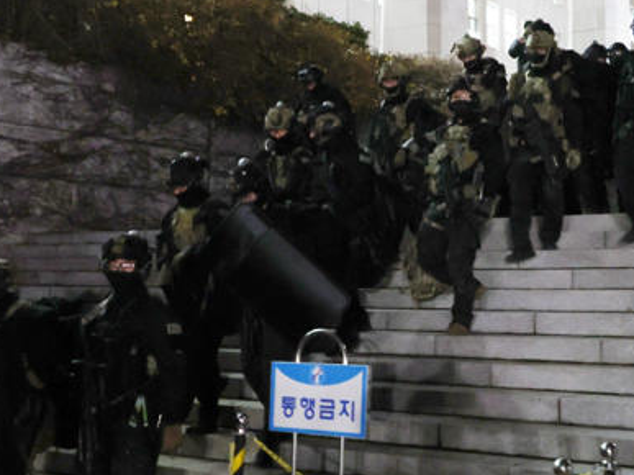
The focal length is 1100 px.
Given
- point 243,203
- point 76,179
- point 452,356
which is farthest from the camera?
point 76,179

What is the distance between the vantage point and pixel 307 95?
410 inches

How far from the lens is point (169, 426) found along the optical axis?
5880 mm

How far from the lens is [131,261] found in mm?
5946

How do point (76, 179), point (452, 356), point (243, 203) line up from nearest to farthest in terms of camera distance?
point (243, 203), point (452, 356), point (76, 179)

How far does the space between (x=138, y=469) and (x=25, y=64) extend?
8808mm

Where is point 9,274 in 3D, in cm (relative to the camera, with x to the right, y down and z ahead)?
(-194, 23, 700)

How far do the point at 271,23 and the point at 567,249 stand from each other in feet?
25.4

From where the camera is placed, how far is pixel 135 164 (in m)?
14.7

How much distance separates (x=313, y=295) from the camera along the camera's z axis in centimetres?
711

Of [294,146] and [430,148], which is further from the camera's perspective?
[430,148]

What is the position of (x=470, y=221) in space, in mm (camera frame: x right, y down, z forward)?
(1261, -127, 8931)

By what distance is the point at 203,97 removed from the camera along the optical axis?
15.5 metres

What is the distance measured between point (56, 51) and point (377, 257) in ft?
18.5

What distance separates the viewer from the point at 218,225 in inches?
292

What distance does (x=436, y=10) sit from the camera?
2366 cm

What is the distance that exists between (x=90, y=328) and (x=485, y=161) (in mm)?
4951

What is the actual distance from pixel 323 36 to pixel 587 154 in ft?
20.7

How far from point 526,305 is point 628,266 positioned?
36.4 inches

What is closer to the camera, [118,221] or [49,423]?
[49,423]

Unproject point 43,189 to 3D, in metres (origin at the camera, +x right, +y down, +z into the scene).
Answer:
(-3.41, -0.61, 13.79)

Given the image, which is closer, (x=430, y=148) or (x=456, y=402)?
(x=456, y=402)

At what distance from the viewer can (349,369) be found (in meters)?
5.66
